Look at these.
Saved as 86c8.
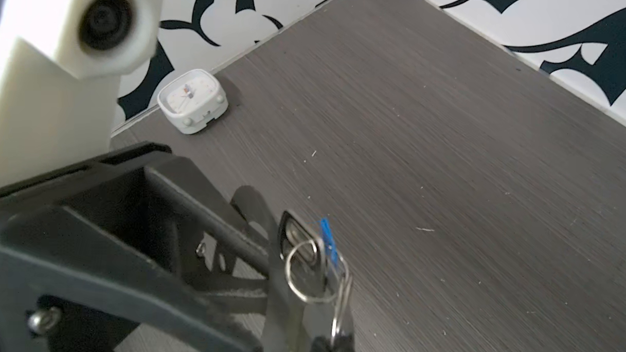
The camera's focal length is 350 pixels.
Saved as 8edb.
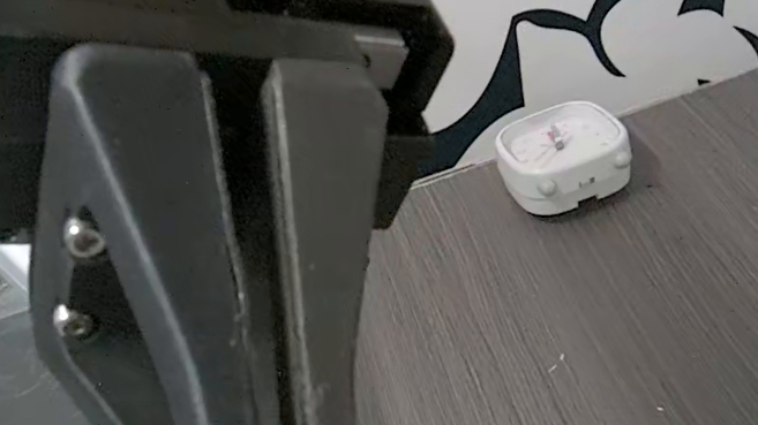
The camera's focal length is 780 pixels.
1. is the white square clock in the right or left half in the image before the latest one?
left
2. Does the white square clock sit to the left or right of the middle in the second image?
right
